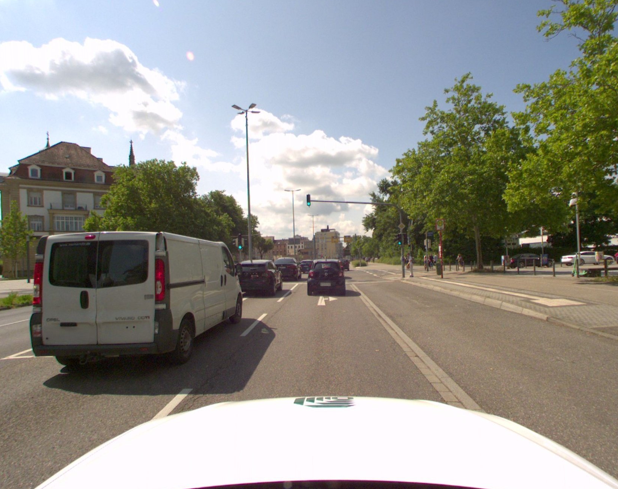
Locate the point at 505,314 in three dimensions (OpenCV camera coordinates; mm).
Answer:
(4562, 1611, 8288)

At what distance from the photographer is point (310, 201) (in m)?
27.3

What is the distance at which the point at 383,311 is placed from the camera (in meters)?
10.1

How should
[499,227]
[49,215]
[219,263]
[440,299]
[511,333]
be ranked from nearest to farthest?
1. [511,333]
2. [219,263]
3. [440,299]
4. [499,227]
5. [49,215]

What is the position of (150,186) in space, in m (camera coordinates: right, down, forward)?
(-22.75, -8.15, 53.34)

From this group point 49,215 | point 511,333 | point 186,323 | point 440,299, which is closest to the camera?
point 186,323

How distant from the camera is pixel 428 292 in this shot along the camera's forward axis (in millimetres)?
13890

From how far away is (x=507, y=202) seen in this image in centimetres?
1406

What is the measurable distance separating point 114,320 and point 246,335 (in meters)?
2.92

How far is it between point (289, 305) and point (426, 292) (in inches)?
230

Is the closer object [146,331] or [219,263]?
[146,331]

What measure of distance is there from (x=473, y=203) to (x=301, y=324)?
60.7 feet

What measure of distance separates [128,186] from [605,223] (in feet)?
203

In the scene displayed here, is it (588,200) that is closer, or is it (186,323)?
(186,323)

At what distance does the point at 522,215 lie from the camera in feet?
72.3

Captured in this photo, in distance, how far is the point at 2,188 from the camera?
2399 inches

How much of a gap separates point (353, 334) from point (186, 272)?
3346mm

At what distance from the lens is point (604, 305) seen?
7961mm

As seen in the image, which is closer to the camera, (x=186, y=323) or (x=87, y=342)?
(x=87, y=342)

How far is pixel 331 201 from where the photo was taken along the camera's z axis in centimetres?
2743

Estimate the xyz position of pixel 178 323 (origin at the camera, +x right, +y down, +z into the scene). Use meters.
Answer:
(-1.89, 1.13, 5.29)

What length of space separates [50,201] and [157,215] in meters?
23.9

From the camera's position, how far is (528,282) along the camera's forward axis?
13340mm
